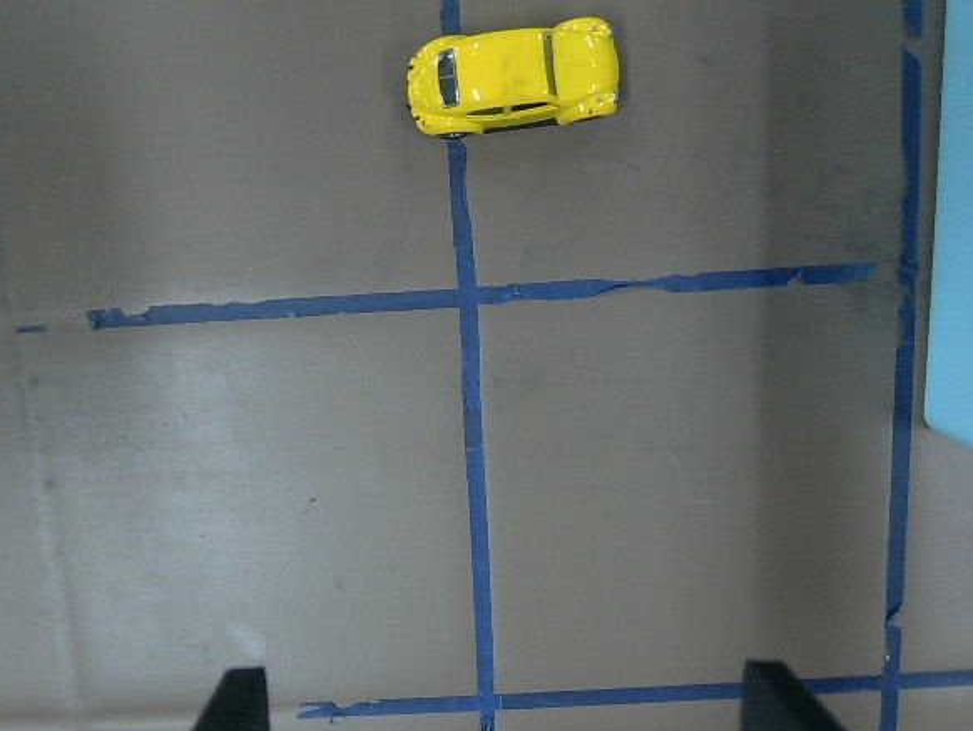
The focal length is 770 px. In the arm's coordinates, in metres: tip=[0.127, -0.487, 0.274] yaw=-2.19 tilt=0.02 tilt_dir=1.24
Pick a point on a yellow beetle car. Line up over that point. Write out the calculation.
Yellow beetle car: at (527, 76)
Going straight down, the gripper lands at: (478, 455)
Offset right in the image ≈ 0.024 m
Offset up in the image ≈ 0.192 m
Image right, in the arm's axes = (cos(yaw), sin(yaw)) = (cos(-2.19), sin(-2.19)) = (-0.580, -0.814)
Image up, in the arm's axes = (-sin(yaw), cos(yaw)) = (0.814, -0.580)
Move = offset right × image right + offset up × image up = 0.024 × (-0.580, -0.814) + 0.192 × (0.814, -0.580) = (0.142, -0.131) m
Target = tip + move = (0.127, -0.487) + (0.142, -0.131) = (0.269, -0.618) m
Length of the move = √(0.142² + (-0.131)²) = 0.193 m
Lined up to begin with (within 0.02 m)? 0.193 ≥ 0.02, so no
